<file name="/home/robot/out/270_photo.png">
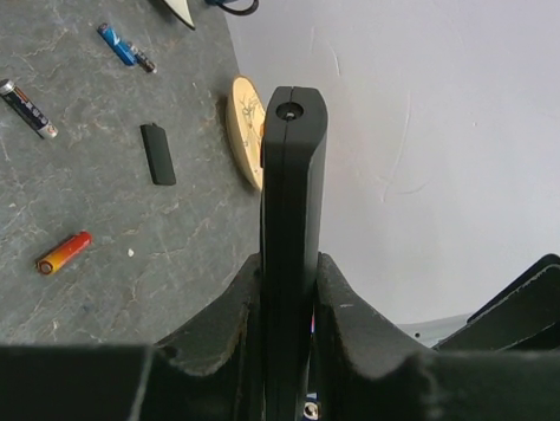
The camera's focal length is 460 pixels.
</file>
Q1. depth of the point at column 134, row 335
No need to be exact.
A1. 346 mm

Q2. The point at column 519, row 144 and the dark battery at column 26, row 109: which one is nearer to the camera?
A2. the dark battery at column 26, row 109

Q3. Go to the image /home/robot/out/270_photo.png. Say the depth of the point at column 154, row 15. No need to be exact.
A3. 514 mm

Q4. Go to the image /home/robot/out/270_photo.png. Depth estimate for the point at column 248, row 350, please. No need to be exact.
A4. 86 mm

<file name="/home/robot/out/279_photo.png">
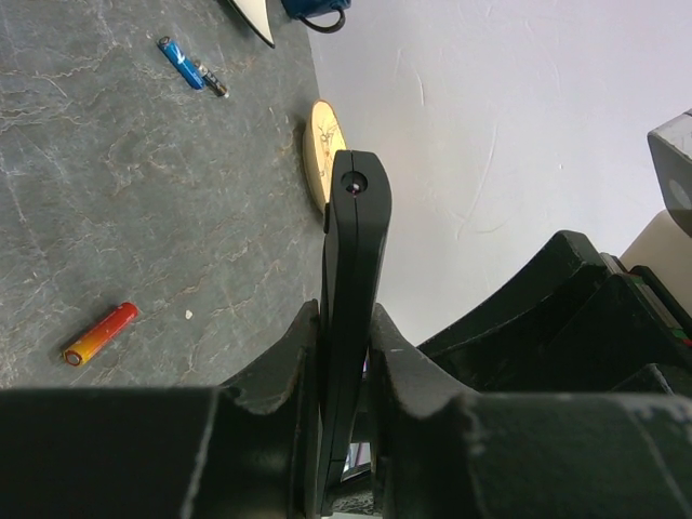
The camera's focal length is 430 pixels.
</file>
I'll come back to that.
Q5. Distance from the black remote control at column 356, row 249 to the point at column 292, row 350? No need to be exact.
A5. 29 mm

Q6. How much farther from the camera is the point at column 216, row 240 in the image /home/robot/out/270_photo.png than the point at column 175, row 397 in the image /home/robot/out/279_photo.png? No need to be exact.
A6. 501 mm

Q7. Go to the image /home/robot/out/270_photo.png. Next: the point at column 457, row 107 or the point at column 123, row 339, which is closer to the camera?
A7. the point at column 123, row 339

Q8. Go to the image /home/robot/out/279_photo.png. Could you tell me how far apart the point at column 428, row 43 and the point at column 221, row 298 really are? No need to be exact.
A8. 567 mm

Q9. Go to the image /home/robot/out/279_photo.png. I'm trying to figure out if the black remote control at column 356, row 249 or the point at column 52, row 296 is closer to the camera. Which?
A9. the black remote control at column 356, row 249

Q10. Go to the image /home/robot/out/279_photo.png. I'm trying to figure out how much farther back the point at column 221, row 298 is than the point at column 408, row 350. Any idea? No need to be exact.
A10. 231 mm

